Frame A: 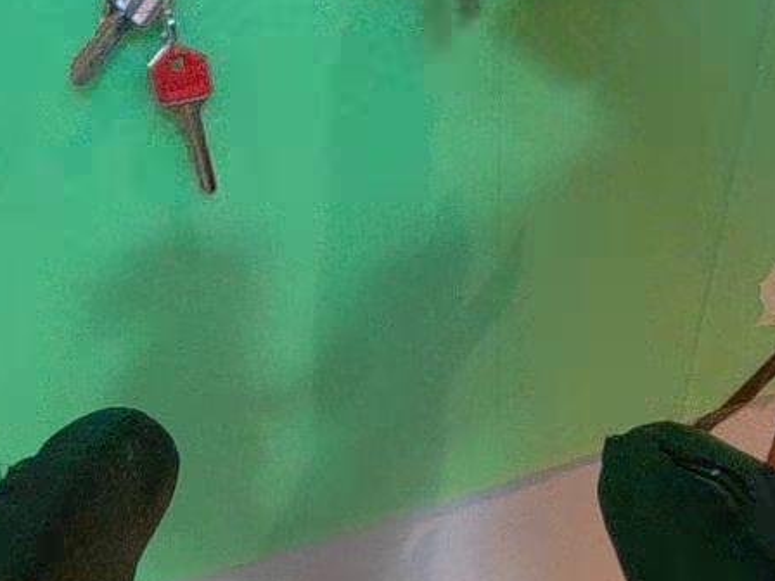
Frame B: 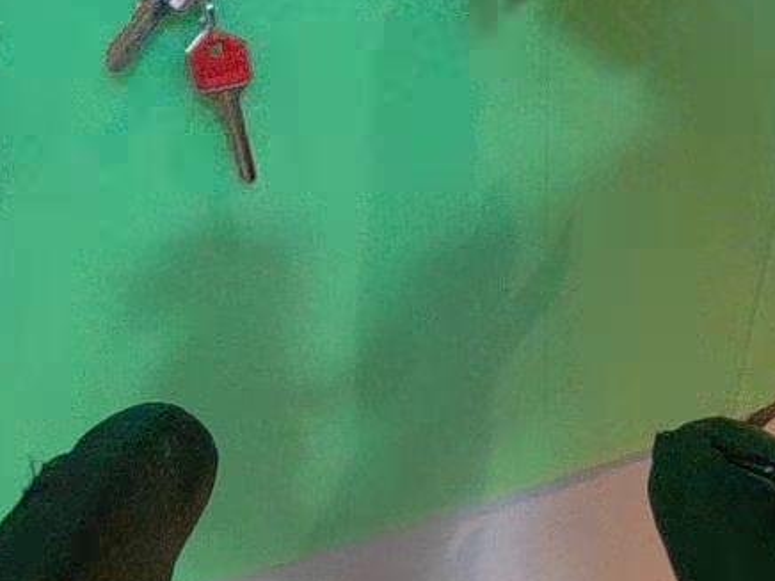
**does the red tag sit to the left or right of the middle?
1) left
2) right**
1)

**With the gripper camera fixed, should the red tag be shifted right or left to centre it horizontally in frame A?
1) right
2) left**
1)

